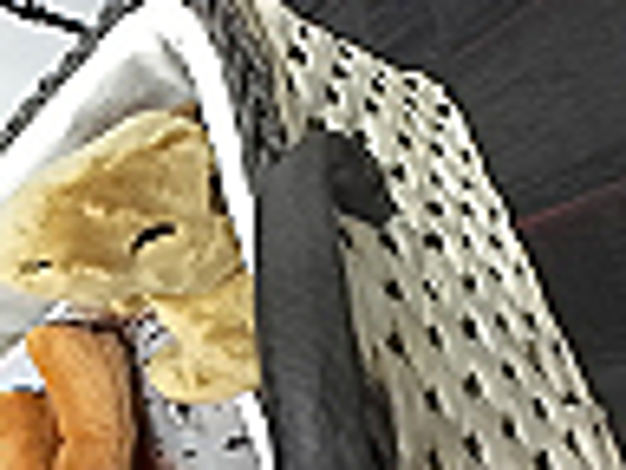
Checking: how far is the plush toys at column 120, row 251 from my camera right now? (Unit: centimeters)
I'd say 17.8 centimeters.

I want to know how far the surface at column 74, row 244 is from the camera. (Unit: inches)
About 6.7 inches from the camera.

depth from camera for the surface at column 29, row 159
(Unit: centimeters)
22.8 centimeters.

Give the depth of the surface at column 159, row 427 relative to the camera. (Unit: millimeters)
Its depth is about 267 millimeters.

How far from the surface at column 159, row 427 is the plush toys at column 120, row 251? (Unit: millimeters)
approx 126 millimeters

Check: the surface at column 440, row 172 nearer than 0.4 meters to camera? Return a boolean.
True

